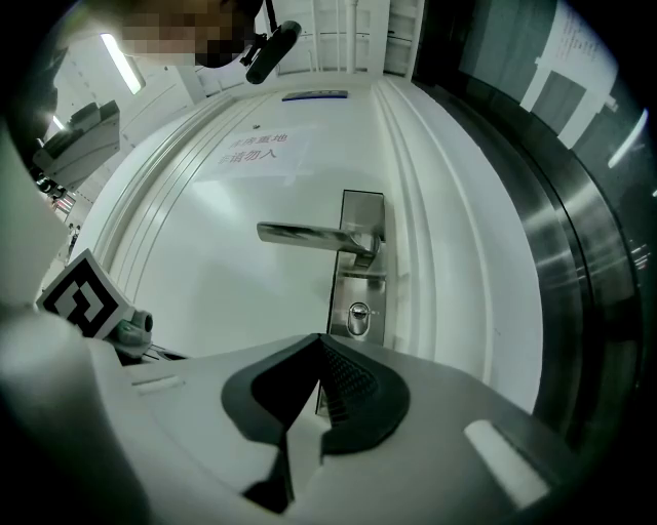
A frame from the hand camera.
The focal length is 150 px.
**Checking: how far is the handle at (313, 237) from my camera right now?
A: 15.2 cm
B: 6.6 cm
C: 22.9 cm
D: 10.0 cm**
A

**How far from the camera would you say the lock at (355, 318) is?
A: 17.4 cm
B: 30.8 cm
C: 54.6 cm**
A

**How far does the camera sit from pixel (411, 269)?
A: 16.9 cm
B: 10.6 cm
C: 6.7 cm**
A

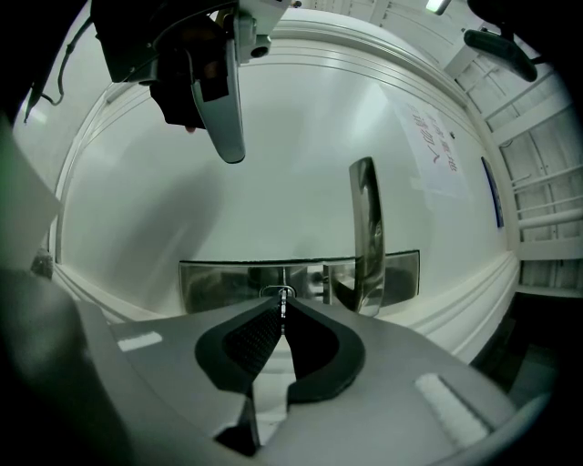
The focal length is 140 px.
**Checking: how far is the silver lever handle at (364, 228) from my camera right now?
A: 5.0 cm
B: 2.6 cm
C: 9.7 cm
D: 1.3 cm**
C

**How far from the camera would you say the shiny steel lock plate at (218, 283) is?
A: 14.2 cm
B: 28.7 cm
C: 7.0 cm**
A

**How far does the camera sit from pixel (187, 230)?
A: 41.6 cm
B: 25.4 cm
C: 9.5 cm
D: 15.6 cm**
D

